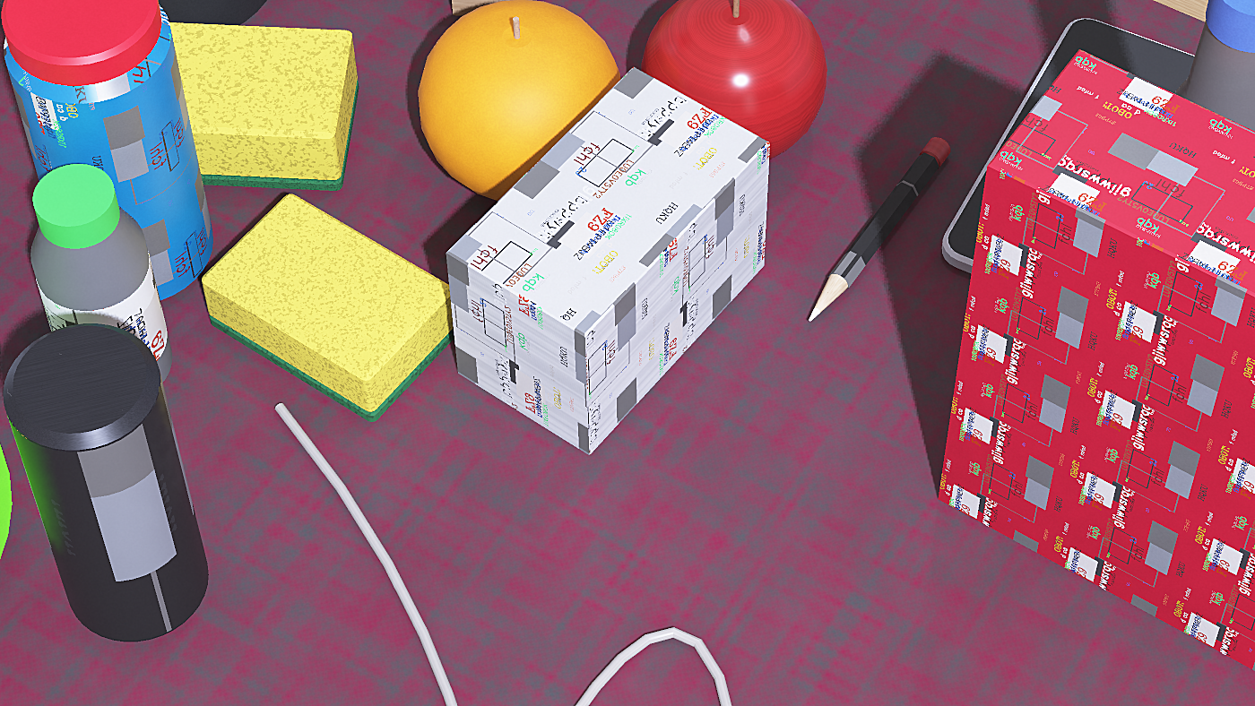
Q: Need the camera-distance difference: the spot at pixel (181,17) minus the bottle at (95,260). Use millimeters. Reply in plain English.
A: The front-to-back separation from the bottle at (95,260) back to the spot at pixel (181,17) is 166 millimeters.
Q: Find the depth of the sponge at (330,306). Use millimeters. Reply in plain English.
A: From the lens, the sponge at (330,306) is about 1085 millimeters away.
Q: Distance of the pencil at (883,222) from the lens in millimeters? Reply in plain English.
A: The camera is separated from the pencil at (883,222) by 1135 millimeters.
